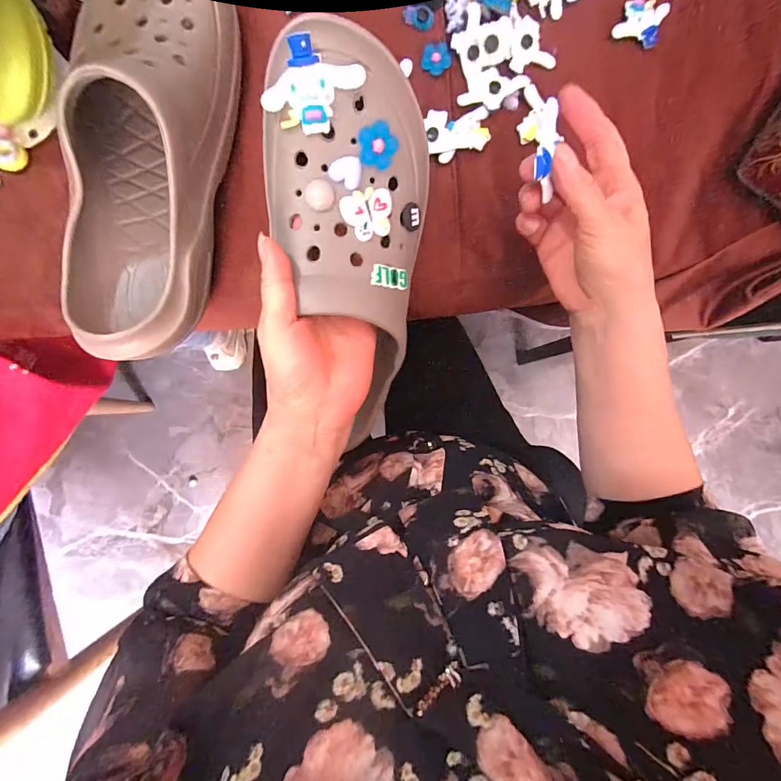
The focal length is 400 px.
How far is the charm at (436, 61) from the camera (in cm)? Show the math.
Endpoints: (436, 42), (436, 76)
Real size ~ 2.9 cm
Apparent size = 76 - 42 = 34 px
Distance = focal length * real size / apparent size = 400 * 2.9 / 34 = 34.1 cm
